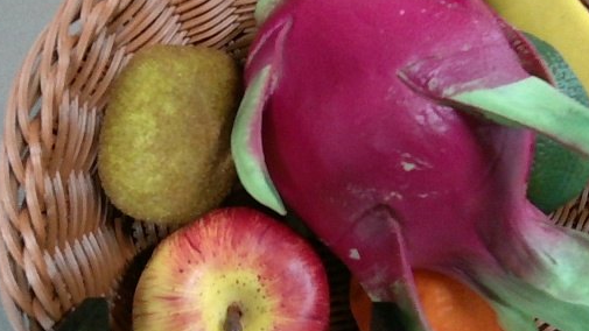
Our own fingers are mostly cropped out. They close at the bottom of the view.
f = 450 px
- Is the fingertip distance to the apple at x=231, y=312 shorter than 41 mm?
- yes
